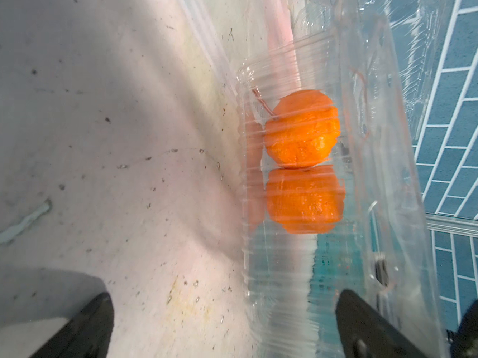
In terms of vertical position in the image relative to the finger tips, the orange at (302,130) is further up.
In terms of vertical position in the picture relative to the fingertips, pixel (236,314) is further down.
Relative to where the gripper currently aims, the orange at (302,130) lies 49 millimeters right and 33 millimeters up.
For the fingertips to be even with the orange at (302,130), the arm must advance 81 millimeters.
